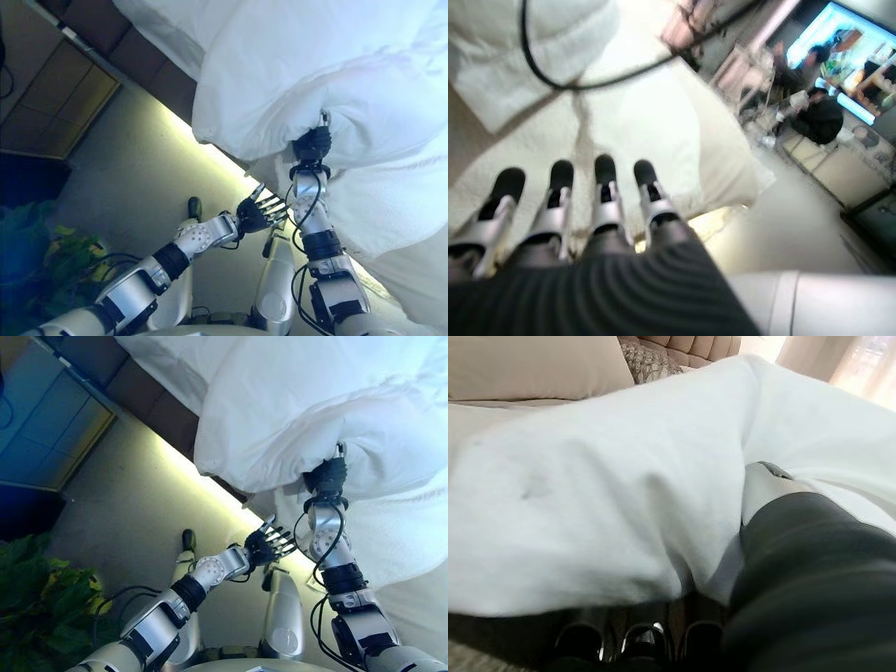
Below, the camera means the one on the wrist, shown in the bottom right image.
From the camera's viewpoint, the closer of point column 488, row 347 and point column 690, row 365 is point column 488, row 347.
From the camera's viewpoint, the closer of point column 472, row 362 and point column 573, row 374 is point column 472, row 362.
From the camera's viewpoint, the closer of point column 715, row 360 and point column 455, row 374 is point column 455, row 374.
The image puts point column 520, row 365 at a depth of 69.0 centimeters.
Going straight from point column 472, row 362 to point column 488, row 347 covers 5.4 centimeters.
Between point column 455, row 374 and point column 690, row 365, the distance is 121.2 centimeters.
